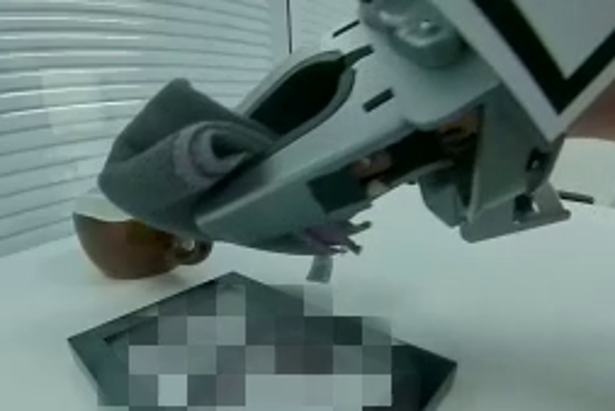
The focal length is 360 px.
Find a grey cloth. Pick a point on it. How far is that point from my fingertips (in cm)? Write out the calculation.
Where the fingertips would meet: at (300, 406), depth ≈ 11.0 cm
Grey cloth: at (181, 144), depth ≈ 12.3 cm
Forward = object depth − fingertip depth = 12.3 − 11.0 = 1.3 cm
Right of the fingertips ≈ -4.1 cm
Down from the fingertips ≈ -8.6 cm
Distance = √(forward² + right² + down²) = √(1.3² + (-4.1)² + (-8.6)²) = 9.6 cm
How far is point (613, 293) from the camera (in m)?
0.232
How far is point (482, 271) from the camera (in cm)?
28.4
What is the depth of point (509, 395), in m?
0.154
